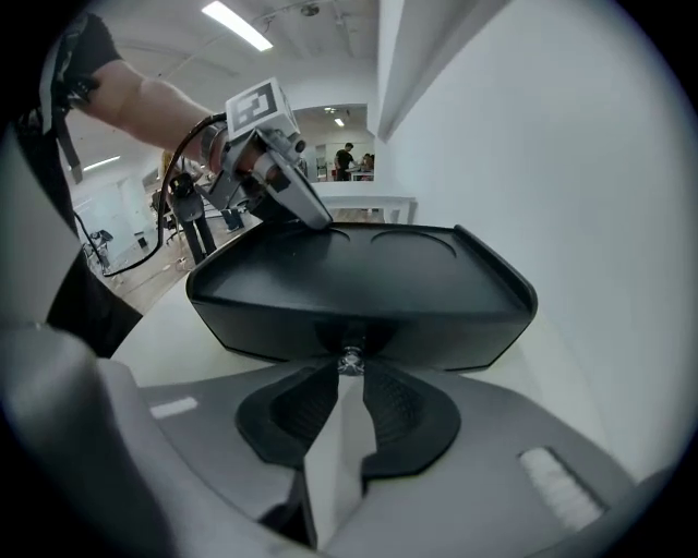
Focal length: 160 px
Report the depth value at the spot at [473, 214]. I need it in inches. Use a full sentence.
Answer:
The spot at [473, 214] appears at a camera distance of 13.2 in.
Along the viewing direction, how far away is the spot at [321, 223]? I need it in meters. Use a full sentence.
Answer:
Along the camera's viewing axis, the spot at [321, 223] is 0.162 m out.
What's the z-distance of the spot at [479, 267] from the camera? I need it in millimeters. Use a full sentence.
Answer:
Relative to the camera, the spot at [479, 267] sits at a depth of 108 mm.
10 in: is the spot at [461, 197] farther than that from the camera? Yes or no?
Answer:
Yes
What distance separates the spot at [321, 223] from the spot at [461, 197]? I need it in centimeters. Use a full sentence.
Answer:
The distance from the spot at [321, 223] to the spot at [461, 197] is 43.8 cm.
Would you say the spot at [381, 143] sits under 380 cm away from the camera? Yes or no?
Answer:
Yes
